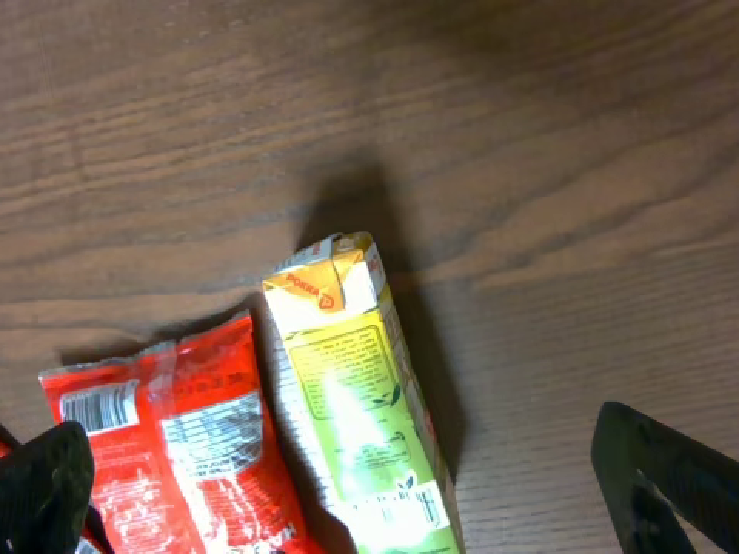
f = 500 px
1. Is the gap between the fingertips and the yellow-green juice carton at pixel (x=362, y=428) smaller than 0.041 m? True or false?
False
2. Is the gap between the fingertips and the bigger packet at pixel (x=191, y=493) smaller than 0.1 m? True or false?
False
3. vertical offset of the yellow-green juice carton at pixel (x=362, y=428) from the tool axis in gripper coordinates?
0.053 m down
